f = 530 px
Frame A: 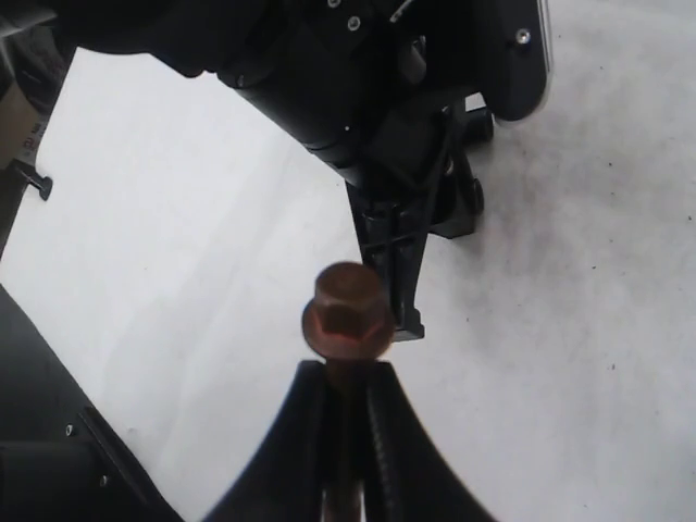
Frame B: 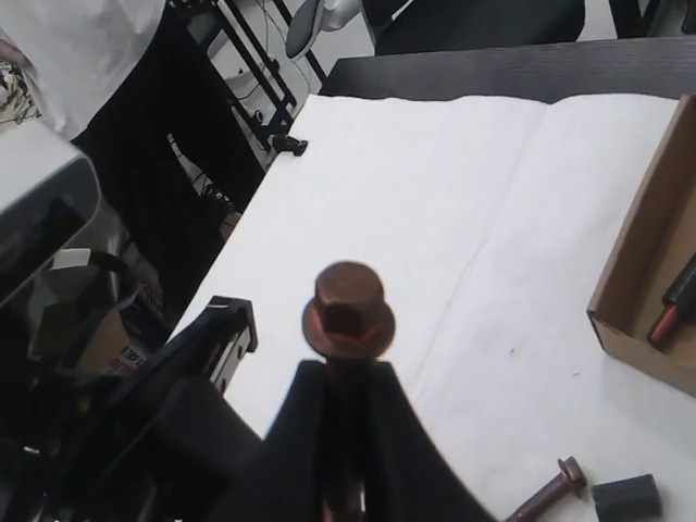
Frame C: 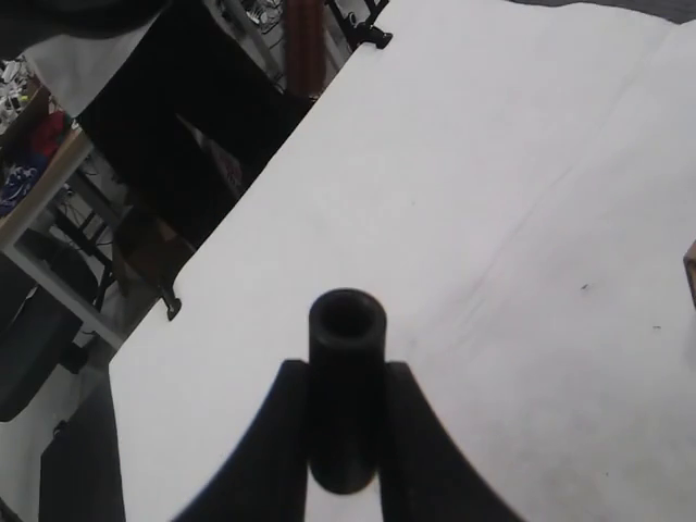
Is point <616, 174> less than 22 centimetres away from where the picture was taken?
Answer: nope
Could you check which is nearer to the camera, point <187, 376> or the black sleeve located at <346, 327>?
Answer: the black sleeve located at <346, 327>
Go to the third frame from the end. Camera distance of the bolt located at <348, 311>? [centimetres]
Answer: around 9.3 centimetres
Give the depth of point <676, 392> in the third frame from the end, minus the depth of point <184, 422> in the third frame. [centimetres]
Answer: -21.7 centimetres
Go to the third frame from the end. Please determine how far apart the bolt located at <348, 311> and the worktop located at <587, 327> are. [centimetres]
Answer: around 22.7 centimetres
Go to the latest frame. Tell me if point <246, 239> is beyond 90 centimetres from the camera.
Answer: nope
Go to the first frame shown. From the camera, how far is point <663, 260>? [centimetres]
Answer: around 26.8 centimetres
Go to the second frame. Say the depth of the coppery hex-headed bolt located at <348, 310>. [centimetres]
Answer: around 9.0 centimetres
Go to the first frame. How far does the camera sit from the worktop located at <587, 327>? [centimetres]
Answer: around 28.2 centimetres
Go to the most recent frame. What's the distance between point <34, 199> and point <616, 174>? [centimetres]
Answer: around 107.3 centimetres
